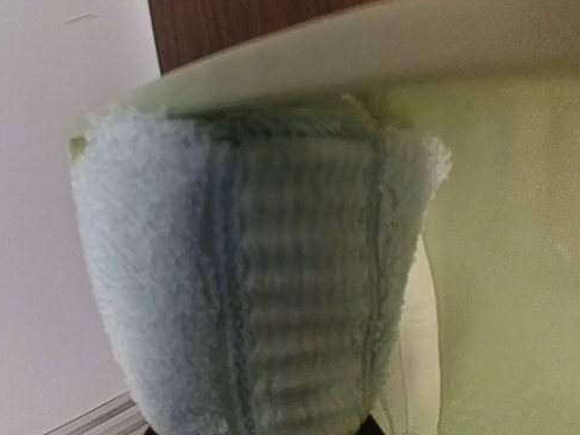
What three-part shift, in the hand's frame, reaches the cream-white towel at <407, 407>? [centimeters] -> right by 6.0, then down by 5.3, then forward by 2.9
You're looking through the wrist camera. How would you move to aim straight at the pale blue fluffy towel at <251, 234>? [centimeters] -> left by 0.2, then up by 5.8
